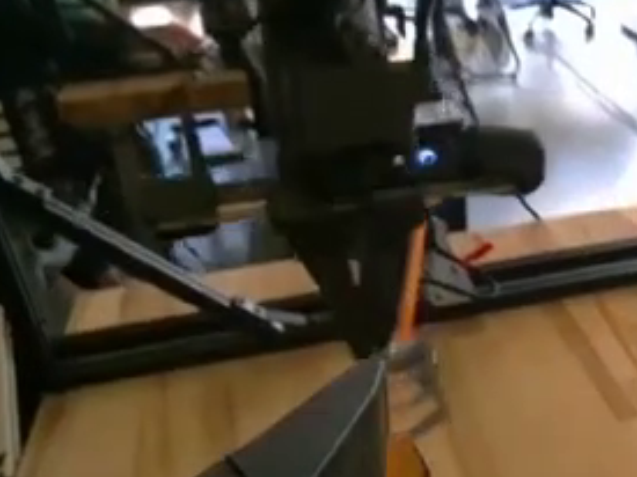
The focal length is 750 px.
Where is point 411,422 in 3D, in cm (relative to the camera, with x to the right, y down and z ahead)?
(8.3, 16.4, 66.8)

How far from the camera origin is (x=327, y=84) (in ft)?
0.956

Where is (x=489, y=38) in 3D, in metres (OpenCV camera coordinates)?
(0.968, -1.134, 4.204)

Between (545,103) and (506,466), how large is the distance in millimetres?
3346

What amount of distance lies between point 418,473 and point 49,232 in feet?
1.349

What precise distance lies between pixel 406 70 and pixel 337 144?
0.040 metres

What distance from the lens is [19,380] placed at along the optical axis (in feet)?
2.548

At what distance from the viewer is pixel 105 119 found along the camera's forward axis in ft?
5.594

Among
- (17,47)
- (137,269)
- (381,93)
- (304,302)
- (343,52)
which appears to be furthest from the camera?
(17,47)

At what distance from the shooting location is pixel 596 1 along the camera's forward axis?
4.503 metres

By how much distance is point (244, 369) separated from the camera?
0.781 meters

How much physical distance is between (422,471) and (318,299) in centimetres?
38.1

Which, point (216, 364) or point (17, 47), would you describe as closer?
point (216, 364)

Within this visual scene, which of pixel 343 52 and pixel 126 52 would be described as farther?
pixel 126 52

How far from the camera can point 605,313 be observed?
29.87 inches

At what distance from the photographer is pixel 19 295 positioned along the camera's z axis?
2.422ft

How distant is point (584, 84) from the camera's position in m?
3.853
